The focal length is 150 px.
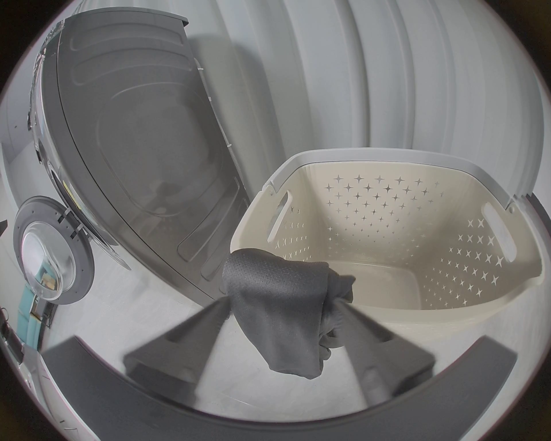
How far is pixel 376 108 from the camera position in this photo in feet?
1.17

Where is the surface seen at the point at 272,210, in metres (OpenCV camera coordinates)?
(-0.005, -0.015, 0.218)

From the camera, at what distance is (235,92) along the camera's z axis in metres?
0.41

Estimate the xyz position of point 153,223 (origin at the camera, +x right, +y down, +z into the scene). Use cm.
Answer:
(-20.9, 0.5, 21.1)

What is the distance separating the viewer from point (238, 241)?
5.50 inches

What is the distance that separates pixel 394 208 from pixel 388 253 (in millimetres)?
154

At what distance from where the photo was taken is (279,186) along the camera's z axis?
235mm

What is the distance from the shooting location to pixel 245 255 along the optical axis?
11.1cm

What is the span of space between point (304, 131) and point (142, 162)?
0.49m

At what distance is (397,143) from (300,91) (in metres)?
0.39

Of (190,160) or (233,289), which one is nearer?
(233,289)

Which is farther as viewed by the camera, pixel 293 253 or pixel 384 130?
pixel 384 130

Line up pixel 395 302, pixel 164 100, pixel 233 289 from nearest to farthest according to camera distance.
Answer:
pixel 233 289
pixel 164 100
pixel 395 302

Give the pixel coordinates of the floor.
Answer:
(244, 367)

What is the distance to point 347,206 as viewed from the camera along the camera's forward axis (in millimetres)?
311

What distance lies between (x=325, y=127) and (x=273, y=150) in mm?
211

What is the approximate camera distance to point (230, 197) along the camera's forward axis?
0.43 metres

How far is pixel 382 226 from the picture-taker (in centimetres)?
30.3
